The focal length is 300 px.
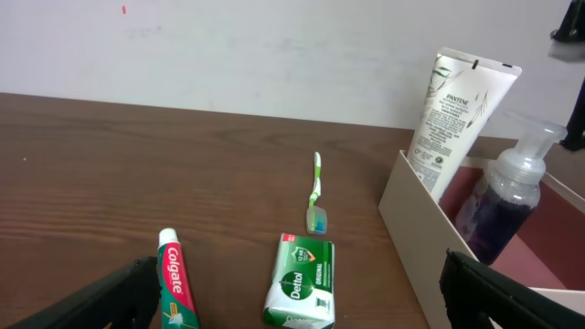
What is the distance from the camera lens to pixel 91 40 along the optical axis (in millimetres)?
514

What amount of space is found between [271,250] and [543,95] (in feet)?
2.310

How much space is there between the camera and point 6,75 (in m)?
0.533

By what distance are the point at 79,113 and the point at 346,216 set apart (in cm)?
49.4

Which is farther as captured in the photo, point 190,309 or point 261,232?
point 261,232

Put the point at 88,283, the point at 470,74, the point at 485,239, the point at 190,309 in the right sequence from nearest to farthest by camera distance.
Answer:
the point at 190,309, the point at 88,283, the point at 470,74, the point at 485,239

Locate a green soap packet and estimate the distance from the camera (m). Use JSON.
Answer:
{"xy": [300, 292], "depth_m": 0.246}

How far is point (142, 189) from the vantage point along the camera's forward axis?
1.220ft

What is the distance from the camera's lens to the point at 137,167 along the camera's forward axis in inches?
16.15

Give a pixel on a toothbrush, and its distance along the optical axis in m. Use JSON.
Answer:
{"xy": [316, 194], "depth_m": 0.406}

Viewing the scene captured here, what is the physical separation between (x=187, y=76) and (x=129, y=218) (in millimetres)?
327

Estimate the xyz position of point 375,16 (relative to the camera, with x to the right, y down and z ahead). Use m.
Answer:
(0.143, -0.267, 0.531)

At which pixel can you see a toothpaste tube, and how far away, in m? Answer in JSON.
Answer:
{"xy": [174, 288], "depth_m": 0.244}

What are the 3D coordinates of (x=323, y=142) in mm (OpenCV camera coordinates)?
(51, -43, 554)

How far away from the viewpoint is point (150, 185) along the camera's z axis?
38.3 centimetres

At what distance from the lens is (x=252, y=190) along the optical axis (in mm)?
403

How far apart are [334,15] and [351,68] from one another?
10.3cm

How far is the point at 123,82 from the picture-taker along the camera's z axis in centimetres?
55.7

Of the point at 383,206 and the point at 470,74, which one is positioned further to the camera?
the point at 383,206

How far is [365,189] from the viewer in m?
0.439
